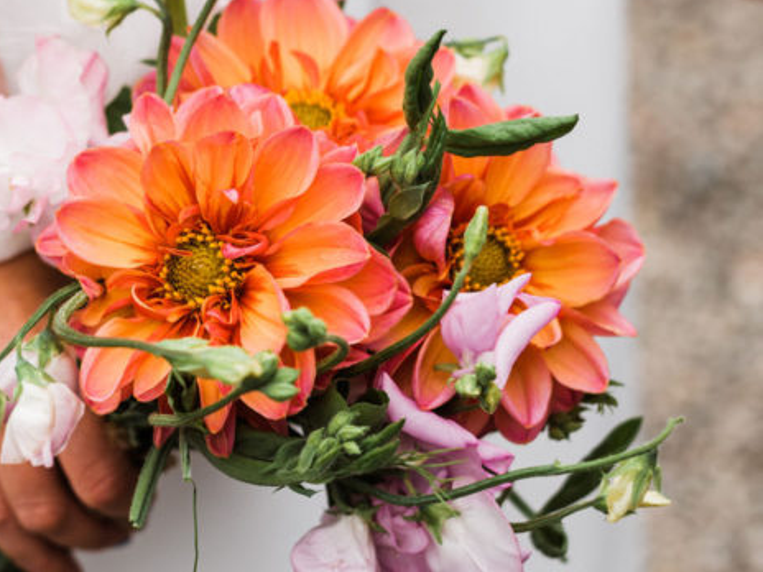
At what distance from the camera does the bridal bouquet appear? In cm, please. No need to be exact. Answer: 72
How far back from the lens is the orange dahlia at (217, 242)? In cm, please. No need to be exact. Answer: 74
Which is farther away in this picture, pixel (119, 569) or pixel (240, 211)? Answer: pixel (119, 569)
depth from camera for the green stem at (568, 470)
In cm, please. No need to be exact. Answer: 73
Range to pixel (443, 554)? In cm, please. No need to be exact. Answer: 74
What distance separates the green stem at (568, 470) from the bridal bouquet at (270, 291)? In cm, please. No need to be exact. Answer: 10
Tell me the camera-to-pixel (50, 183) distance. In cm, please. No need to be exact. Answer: 78
